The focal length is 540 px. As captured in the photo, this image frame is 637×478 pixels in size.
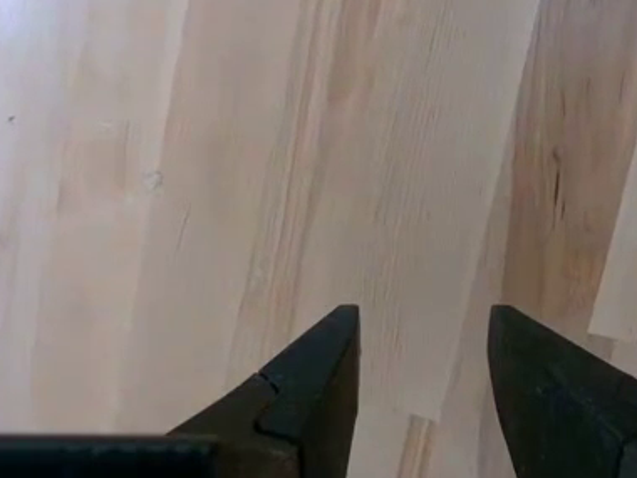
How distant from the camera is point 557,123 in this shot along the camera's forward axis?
7.32 inches

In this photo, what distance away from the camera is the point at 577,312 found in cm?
18.8

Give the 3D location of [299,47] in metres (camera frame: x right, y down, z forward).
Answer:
(-0.007, -0.074, 0.211)

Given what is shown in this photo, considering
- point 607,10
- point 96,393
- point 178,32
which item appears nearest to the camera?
point 607,10

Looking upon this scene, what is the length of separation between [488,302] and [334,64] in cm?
10.7

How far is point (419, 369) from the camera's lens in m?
0.206

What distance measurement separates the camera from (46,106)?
244 mm

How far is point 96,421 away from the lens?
0.249 meters

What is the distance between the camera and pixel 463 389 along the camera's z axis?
7.95 inches

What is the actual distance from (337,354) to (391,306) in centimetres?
12.9

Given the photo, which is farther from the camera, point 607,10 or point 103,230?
point 103,230

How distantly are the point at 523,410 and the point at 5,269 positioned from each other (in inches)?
9.52

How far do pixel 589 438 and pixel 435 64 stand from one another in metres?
0.161

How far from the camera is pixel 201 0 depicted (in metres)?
0.221

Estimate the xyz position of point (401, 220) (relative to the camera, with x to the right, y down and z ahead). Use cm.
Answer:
(3.2, -0.7, 20.4)

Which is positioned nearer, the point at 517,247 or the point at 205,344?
the point at 517,247

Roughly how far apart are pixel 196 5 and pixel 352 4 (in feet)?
0.209

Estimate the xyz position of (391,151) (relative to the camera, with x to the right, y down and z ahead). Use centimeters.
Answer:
(2.8, -3.3, 20.4)

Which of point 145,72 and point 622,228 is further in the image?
point 145,72

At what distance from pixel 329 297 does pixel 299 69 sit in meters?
0.089

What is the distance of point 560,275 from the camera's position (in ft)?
0.620

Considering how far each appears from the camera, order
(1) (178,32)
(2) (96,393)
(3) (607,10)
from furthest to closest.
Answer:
1. (2) (96,393)
2. (1) (178,32)
3. (3) (607,10)

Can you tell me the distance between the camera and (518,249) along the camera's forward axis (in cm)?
19.3
